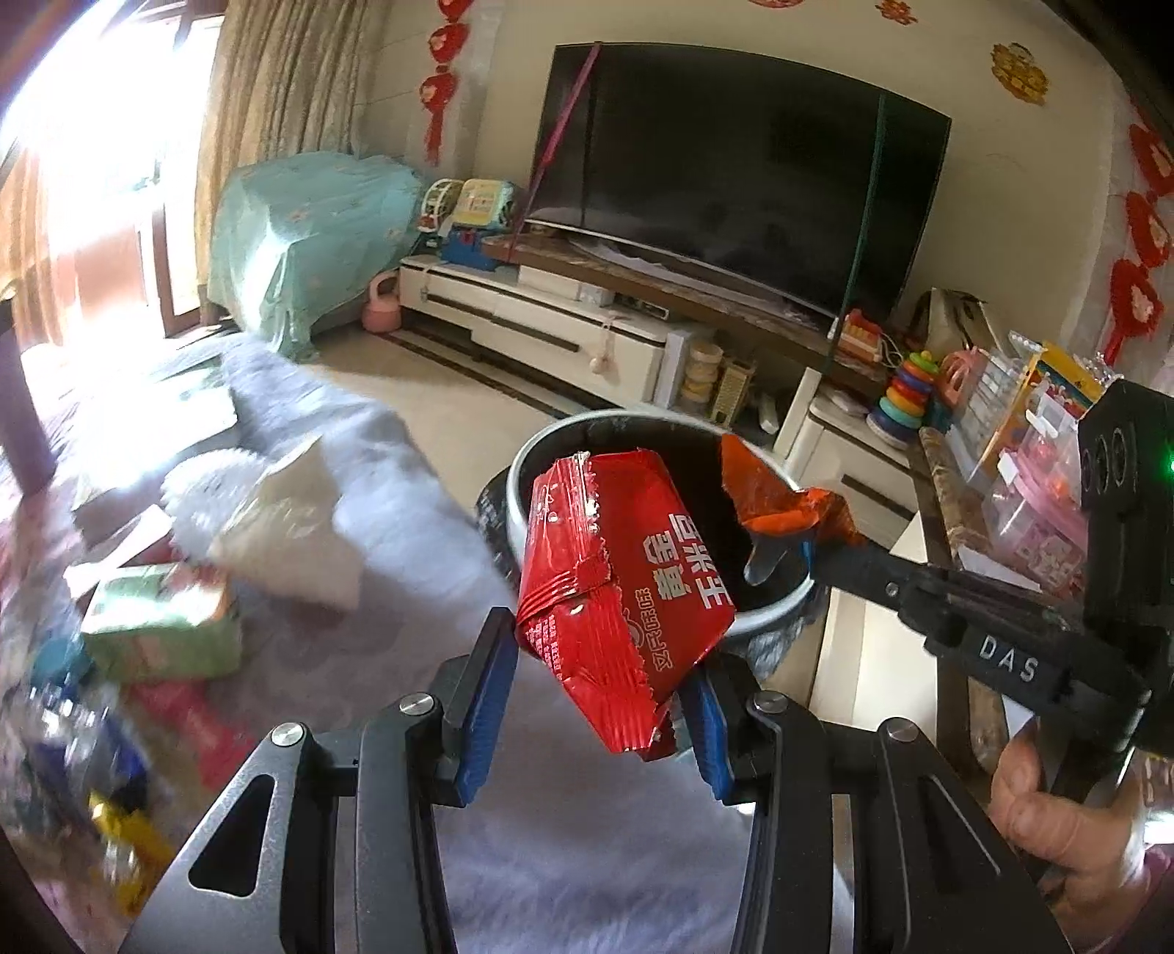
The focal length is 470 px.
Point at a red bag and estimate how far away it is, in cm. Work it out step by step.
Pixel: (625, 601)
Opposite edges: (531, 649), (710, 558)
Apparent size = √((710 - 531)² + (649 - 558)²) = 201 px
Physical size ≈ 4.8 cm
Distance = focal length × physical size / apparent size = 470 × 4.8 / 201 = 11.2 cm
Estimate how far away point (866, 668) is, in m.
0.69
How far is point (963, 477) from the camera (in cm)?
63.8
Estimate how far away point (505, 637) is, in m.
0.11
